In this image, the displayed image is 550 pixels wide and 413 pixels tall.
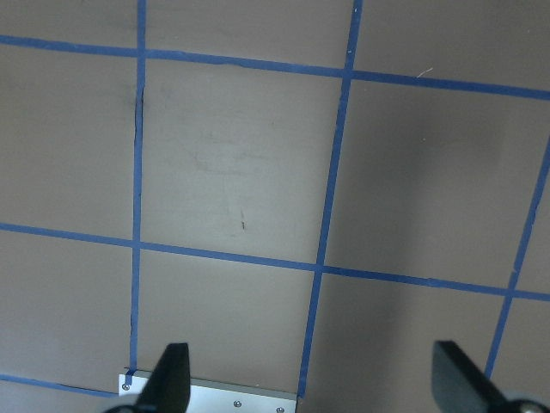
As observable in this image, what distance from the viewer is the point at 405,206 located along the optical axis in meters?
0.480

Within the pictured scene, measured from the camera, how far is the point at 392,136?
18.19 inches

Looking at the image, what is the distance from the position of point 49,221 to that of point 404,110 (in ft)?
1.535

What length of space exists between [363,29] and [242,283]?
0.338 meters

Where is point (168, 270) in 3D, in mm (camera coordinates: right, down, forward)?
(-146, 85, 524)

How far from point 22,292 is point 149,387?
1.786 feet

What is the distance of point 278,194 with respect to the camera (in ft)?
1.604

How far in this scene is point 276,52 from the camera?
1.477 feet

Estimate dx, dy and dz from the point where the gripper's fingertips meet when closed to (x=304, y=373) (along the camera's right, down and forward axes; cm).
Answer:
(2.4, 17.2, 38.4)

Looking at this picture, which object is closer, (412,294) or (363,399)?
(412,294)

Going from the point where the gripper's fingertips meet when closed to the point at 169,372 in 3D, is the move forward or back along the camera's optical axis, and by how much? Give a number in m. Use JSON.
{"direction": "back", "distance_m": 0.037}

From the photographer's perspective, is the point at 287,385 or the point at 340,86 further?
the point at 287,385

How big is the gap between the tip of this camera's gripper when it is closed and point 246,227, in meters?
0.347

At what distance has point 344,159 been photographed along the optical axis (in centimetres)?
47.3

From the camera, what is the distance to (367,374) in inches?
21.20

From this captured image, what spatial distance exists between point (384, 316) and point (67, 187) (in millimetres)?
441

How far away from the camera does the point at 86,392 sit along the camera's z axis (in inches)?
22.92

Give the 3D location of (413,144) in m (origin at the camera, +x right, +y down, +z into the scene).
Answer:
(0.157, -0.071, 0.463)

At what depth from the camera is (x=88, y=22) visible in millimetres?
458

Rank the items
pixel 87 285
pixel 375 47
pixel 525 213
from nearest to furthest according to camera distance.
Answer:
pixel 375 47 < pixel 525 213 < pixel 87 285

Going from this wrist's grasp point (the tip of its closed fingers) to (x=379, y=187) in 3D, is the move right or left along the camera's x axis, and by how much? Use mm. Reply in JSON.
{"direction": "right", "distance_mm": 109}

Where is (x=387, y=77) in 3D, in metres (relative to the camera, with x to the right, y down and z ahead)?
(0.122, -0.145, 0.447)

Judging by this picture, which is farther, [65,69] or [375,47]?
[65,69]

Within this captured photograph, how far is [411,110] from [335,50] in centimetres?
11.0

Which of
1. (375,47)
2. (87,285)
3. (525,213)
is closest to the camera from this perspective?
(375,47)

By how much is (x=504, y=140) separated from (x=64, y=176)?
533 mm

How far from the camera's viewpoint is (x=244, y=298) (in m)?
0.526
